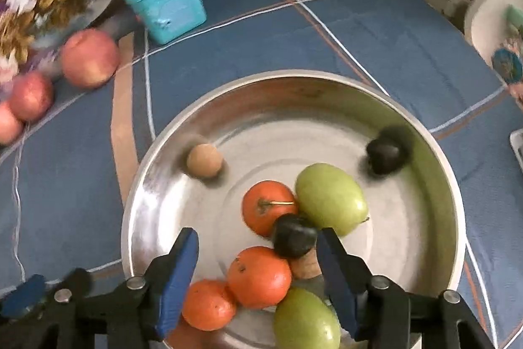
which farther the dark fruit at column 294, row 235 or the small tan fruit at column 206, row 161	the small tan fruit
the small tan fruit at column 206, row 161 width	2.8 centimetres
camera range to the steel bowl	14.9 centimetres
